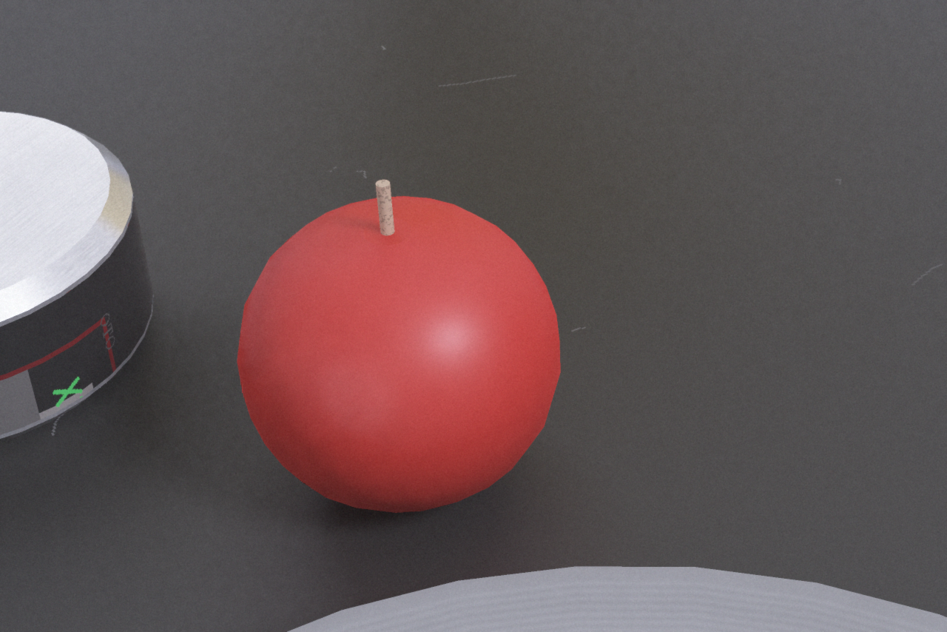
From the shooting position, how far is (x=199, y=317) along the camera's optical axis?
0.388 meters

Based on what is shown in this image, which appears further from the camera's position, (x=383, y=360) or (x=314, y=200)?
(x=314, y=200)

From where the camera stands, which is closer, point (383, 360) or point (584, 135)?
point (383, 360)

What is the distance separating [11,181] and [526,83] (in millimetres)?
148

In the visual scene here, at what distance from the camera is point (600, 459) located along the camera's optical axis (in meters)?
0.344

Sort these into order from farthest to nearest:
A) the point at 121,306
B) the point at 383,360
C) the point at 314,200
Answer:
the point at 314,200 > the point at 121,306 > the point at 383,360

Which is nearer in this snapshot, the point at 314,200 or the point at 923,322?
the point at 923,322

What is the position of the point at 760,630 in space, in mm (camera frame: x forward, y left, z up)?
(283, -46, -50)

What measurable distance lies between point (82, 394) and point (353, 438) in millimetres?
82

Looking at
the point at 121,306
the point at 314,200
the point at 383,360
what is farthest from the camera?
the point at 314,200

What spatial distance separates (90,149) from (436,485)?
12.1cm

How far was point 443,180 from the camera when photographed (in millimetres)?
427

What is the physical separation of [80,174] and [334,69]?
0.386ft

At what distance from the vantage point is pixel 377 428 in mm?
302

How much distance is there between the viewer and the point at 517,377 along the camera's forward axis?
0.309m

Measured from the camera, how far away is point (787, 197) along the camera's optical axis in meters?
0.413

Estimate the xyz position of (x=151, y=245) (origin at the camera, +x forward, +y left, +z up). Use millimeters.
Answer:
(412, 75, 16)

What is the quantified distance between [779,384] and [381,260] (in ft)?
0.319

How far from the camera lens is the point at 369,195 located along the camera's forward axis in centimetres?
42.4

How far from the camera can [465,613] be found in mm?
287

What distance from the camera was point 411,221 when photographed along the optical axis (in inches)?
12.41

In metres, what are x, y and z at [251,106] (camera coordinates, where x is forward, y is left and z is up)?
(0.461, 0.058, 0.055)

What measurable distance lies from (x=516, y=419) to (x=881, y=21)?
22.0 cm
